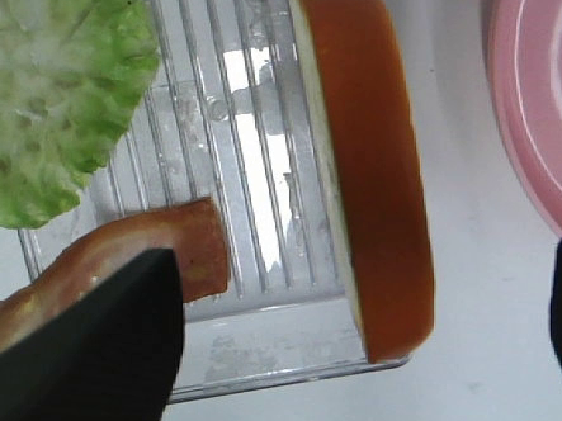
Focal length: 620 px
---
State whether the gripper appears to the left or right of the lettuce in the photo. right
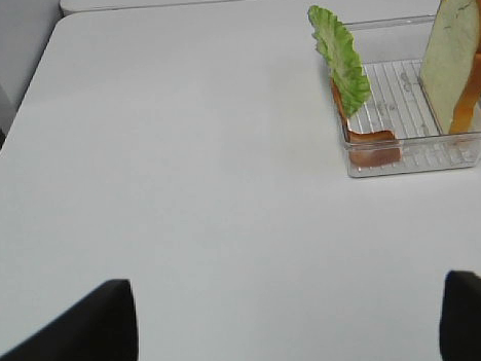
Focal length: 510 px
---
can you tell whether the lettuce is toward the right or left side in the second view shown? right
